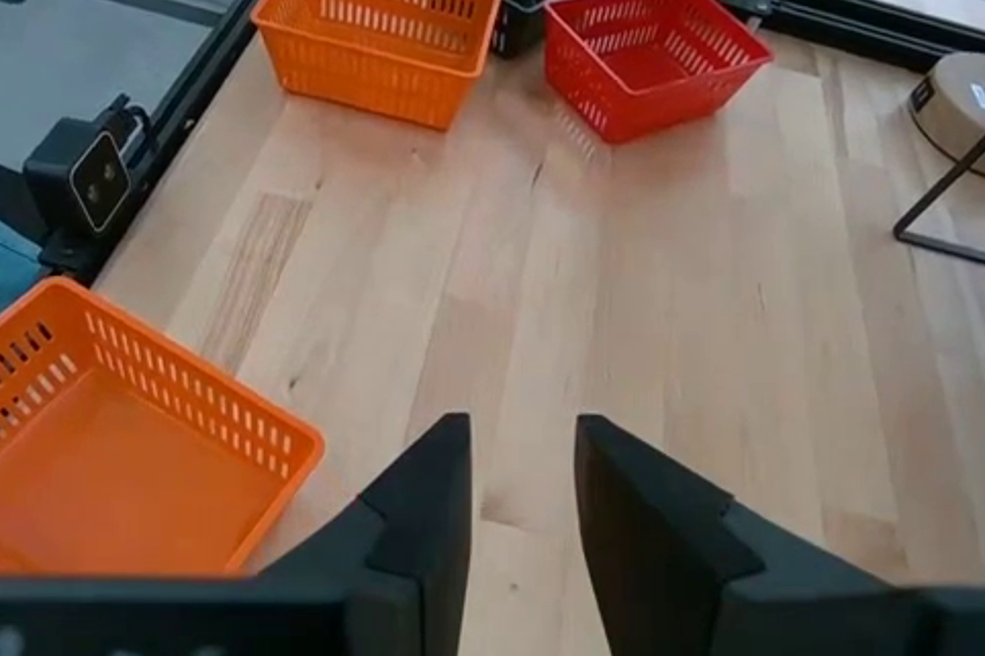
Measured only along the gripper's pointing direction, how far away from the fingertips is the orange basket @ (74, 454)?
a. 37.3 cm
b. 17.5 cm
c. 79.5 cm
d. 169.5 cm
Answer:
b
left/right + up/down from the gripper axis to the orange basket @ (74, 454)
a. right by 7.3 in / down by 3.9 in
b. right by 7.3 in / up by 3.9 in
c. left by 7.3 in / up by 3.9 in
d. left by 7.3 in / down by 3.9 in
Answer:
d
